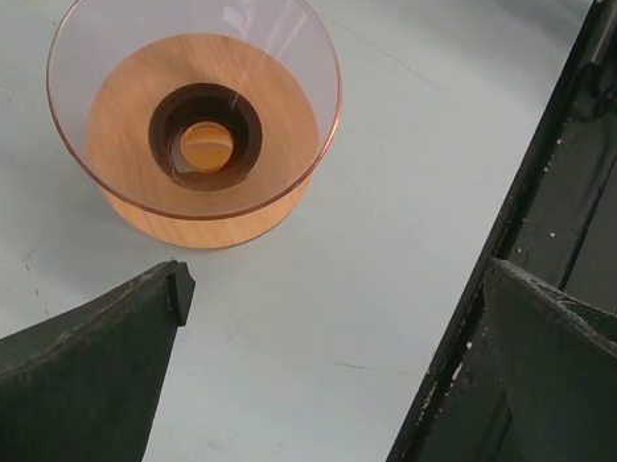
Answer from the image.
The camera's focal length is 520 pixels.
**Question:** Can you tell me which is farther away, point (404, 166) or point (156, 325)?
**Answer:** point (404, 166)

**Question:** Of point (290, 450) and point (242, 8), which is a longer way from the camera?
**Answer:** point (290, 450)

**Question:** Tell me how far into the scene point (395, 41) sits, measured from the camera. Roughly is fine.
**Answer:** 18 inches

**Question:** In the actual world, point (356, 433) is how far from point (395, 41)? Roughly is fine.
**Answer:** 13 inches

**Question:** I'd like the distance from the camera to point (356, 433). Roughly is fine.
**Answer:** 16 inches

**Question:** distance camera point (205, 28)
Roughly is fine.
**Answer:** 11 inches

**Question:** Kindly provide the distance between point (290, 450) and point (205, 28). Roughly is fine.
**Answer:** 12 inches

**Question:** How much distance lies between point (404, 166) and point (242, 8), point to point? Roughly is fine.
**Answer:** 9 inches

